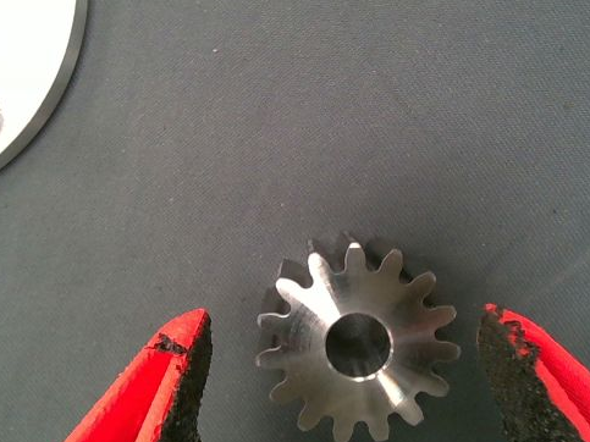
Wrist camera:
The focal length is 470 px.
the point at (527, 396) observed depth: 0.074 meters.
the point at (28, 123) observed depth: 0.134 meters.
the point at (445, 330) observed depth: 0.140 meters.
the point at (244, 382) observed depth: 0.147 meters.
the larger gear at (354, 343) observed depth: 0.107 meters.
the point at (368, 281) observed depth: 0.104 meters.
